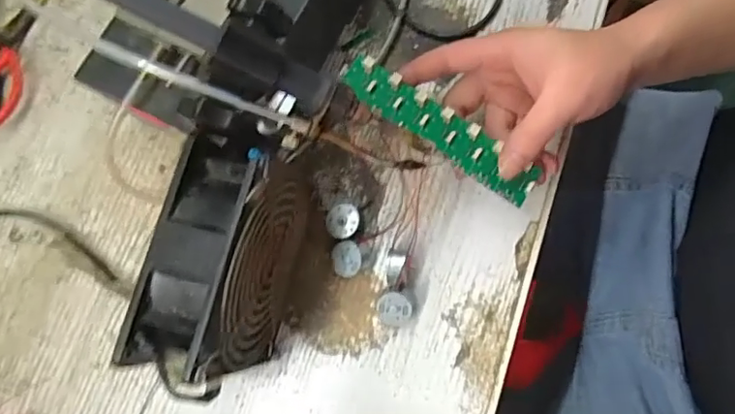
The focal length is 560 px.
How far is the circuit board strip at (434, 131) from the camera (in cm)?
35.0
